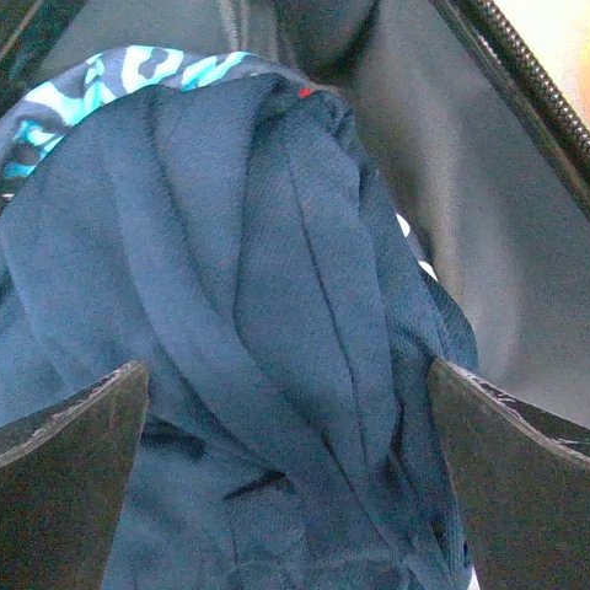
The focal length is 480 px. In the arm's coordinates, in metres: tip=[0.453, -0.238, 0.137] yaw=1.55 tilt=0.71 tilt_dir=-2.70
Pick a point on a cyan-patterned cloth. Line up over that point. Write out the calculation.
Cyan-patterned cloth: pixel (82, 86)
Where the gripper would land: (287, 352)
Offset right in the picture ≈ -0.089 m
Offset up in the picture ≈ 0.085 m
Picture right, in the arm's axes = (cos(yaw), sin(yaw)) = (cos(1.55), sin(1.55)) = (0.021, 1.000)
Picture up, in the arm's axes = (-sin(yaw), cos(yaw)) = (-1.000, 0.021)
Move = offset right × picture right + offset up × picture up = -0.089 × (0.021, 1.000) + 0.085 × (-1.000, 0.021) = (-0.087, -0.087) m
New position = tip + move = (0.453, -0.238) + (-0.087, -0.087) = (0.366, -0.325) m
Length of the move = √((-0.087)² + (-0.087)²) = 0.123 m
Lined up already (within 0.02 m)? 0.123 ≥ 0.02, so no
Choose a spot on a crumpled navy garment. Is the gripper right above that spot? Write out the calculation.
Crumpled navy garment: pixel (253, 307)
Where the gripper would land: (287, 352)
Offset right in the picture ≈ -0.008 m
Offset up in the picture ≈ 0.015 m
Picture right, in the arm's axes = (cos(yaw), sin(yaw)) = (cos(1.55), sin(1.55)) = (0.021, 1.000)
Picture up, in the arm's axes = (-sin(yaw), cos(yaw)) = (-1.000, 0.021)
Move = offset right × picture right + offset up × picture up = -0.008 × (0.021, 1.000) + 0.015 × (-1.000, 0.021) = (-0.015, -0.008) m
New position = tip + move = (0.453, -0.238) + (-0.015, -0.008) = (0.438, -0.246) m
Length of the move = √((-0.015)² + (-0.008)²) = 0.017 m
Lined up (within 0.02 m)? 0.017 < 0.02, so yes
